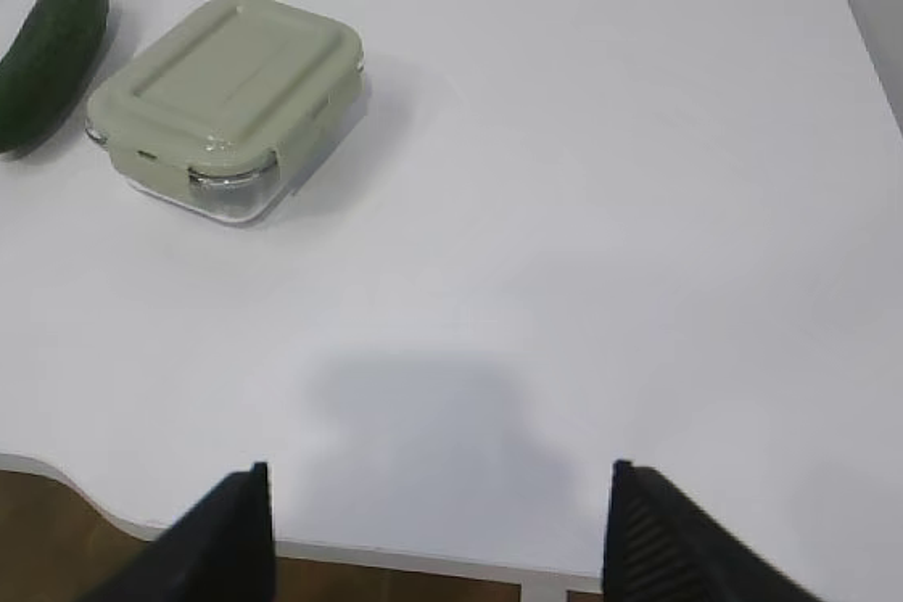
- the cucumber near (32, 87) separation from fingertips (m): 0.418
